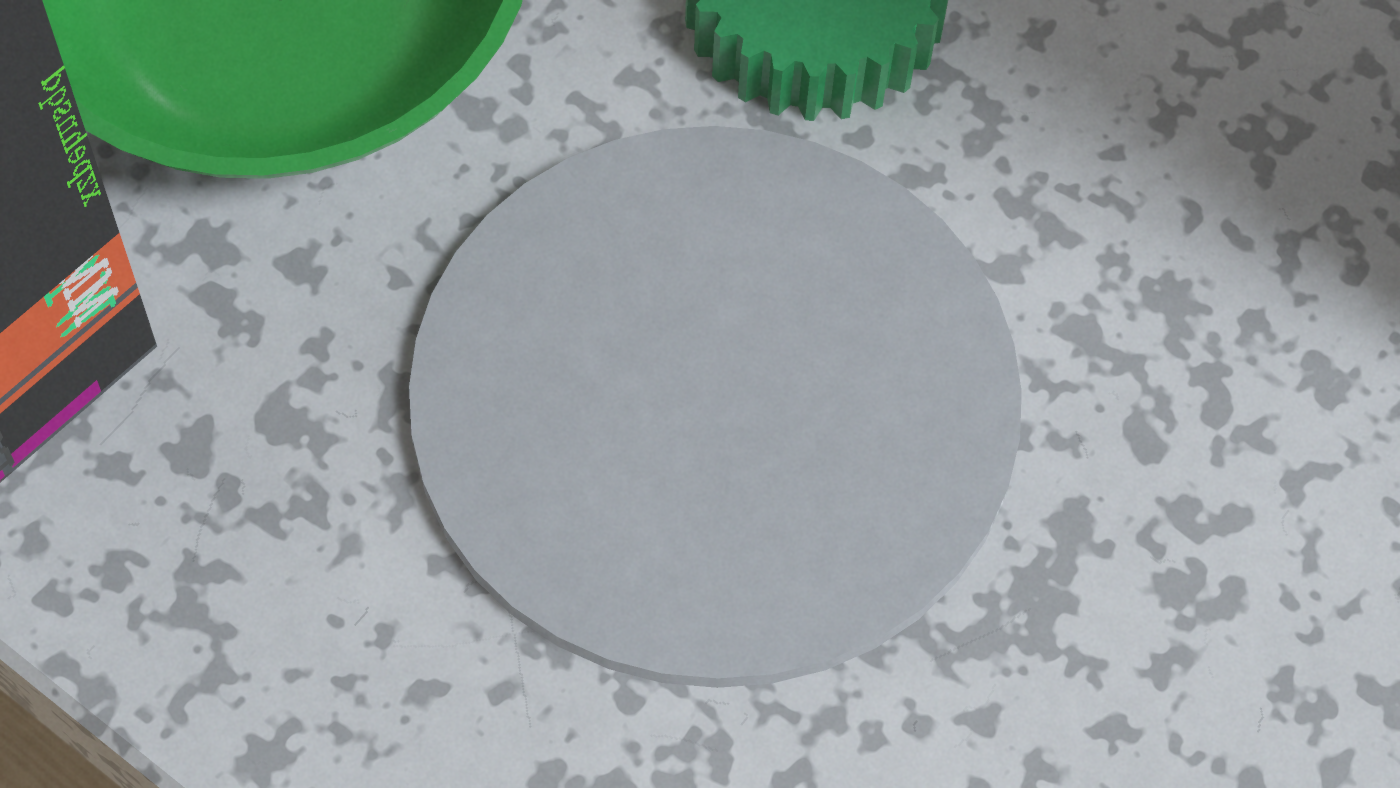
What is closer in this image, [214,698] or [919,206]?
[214,698]

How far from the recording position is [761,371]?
0.429 meters

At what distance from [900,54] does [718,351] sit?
0.058 meters

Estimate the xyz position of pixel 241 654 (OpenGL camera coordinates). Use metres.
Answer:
(-0.067, -0.038, -0.411)

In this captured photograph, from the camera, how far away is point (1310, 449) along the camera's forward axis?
0.430 m

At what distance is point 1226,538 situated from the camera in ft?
1.389

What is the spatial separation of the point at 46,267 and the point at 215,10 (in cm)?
8.0

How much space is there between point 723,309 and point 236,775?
10.3 centimetres

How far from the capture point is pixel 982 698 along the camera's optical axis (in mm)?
411

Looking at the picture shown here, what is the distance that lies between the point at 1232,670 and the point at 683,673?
8.2 cm

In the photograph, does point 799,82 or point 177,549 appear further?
point 799,82

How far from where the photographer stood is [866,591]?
16.29 inches

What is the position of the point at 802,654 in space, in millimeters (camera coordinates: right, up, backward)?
(15, -38, -409)

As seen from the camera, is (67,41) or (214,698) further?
(67,41)

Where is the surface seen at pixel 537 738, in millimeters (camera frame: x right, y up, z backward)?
(-24, -50, -407)

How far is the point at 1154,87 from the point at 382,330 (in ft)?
0.434

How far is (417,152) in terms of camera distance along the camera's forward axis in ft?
1.474

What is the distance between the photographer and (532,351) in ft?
1.410

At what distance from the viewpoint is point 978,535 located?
16.46 inches

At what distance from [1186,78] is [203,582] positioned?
0.586 feet

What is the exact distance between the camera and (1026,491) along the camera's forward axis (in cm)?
42.6
